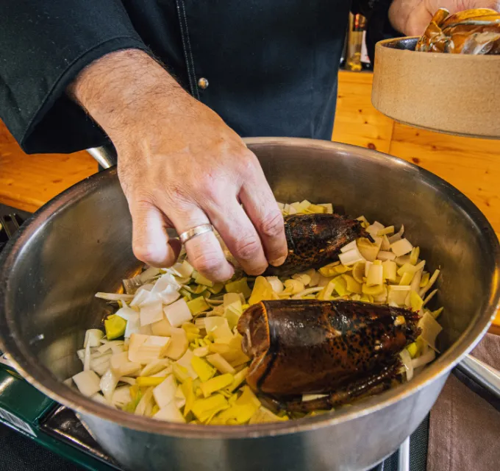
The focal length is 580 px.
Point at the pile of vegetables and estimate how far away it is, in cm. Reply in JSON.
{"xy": [204, 336], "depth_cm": 42.0}
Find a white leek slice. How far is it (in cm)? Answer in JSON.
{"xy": [146, 348], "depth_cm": 40.6}
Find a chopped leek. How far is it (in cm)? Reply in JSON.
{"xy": [164, 390], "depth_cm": 37.4}
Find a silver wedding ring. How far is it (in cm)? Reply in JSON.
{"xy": [195, 232], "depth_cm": 33.2}
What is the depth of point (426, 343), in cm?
40.2
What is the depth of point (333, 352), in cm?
35.7
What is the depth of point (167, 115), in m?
0.338
